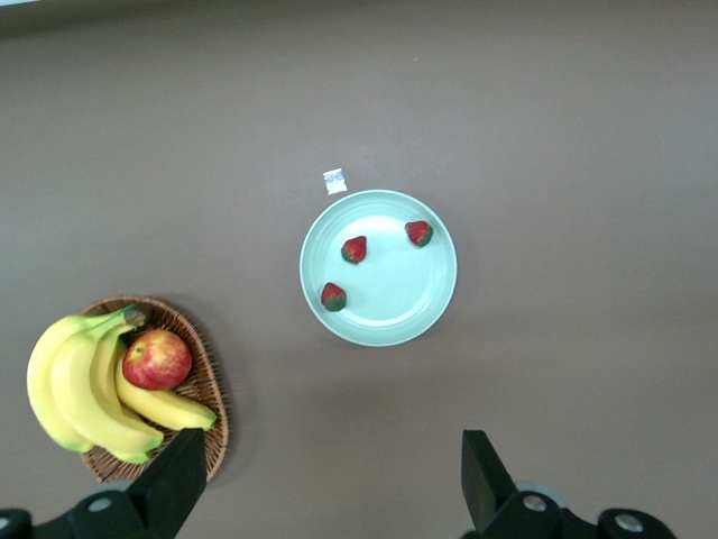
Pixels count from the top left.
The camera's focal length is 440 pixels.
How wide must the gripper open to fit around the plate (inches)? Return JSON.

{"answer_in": 8}

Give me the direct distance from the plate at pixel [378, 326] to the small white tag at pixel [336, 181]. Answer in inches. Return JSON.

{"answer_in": 8}

